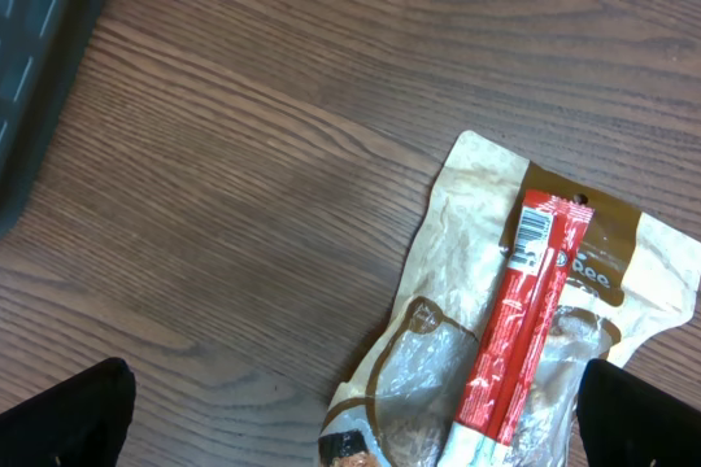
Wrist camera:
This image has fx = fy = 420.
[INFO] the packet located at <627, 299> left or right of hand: right
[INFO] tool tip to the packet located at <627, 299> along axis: 4.6 inches
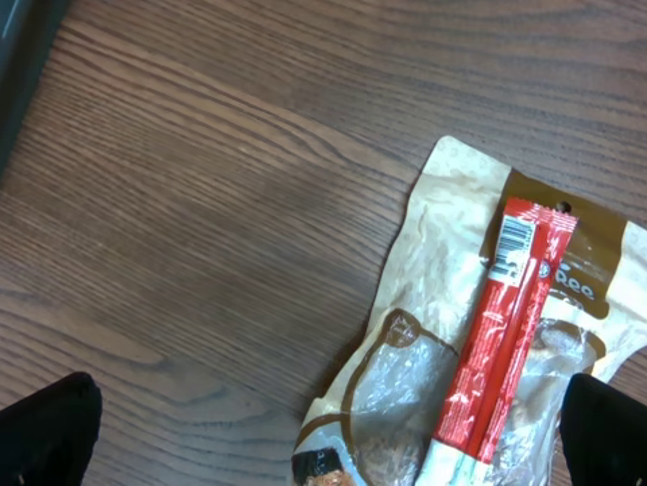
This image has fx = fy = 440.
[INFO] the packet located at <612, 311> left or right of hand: right
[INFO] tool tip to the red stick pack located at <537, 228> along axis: 4.9 inches
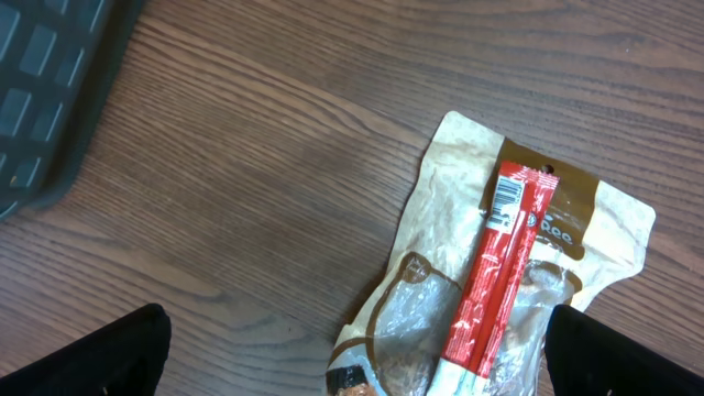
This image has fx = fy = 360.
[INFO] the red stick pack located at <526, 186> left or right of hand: right
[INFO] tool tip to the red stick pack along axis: 4.9 inches
